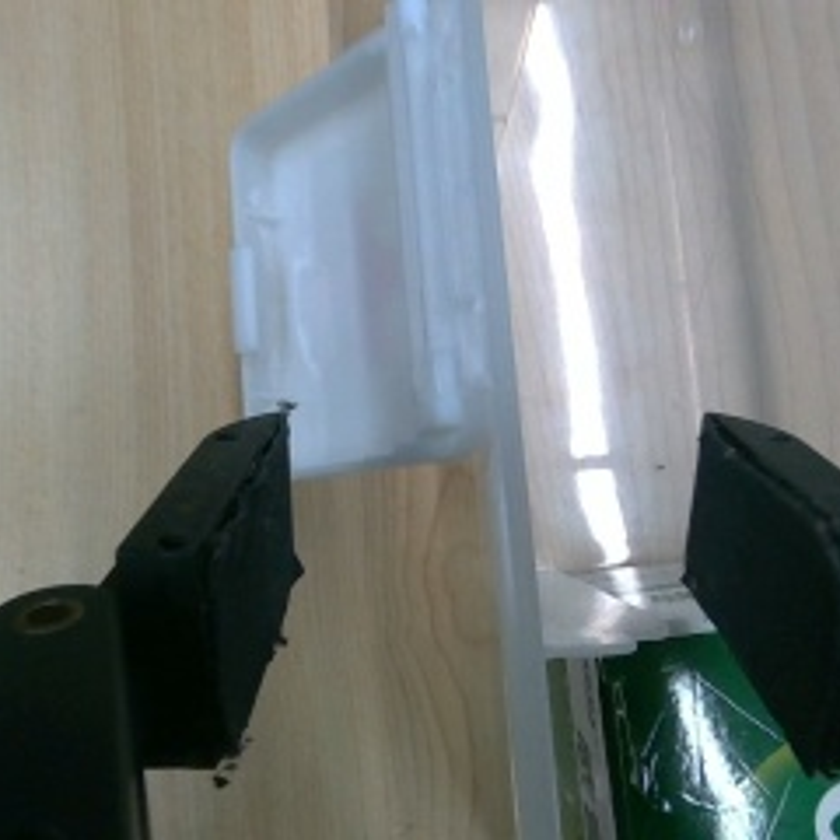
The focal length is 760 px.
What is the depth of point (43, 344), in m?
0.195
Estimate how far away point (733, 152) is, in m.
0.203
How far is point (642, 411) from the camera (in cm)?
19.6
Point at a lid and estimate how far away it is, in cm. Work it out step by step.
Pixel: (355, 271)
Edges: (353, 49), (375, 462)
Apparent size = √((375 - 353)² + (462 - 49)²) = 414 px
Real size ≈ 7.0 cm
Depth = focal length × real size / apparent size = 760 × 7.0 / 414 = 12.9 cm
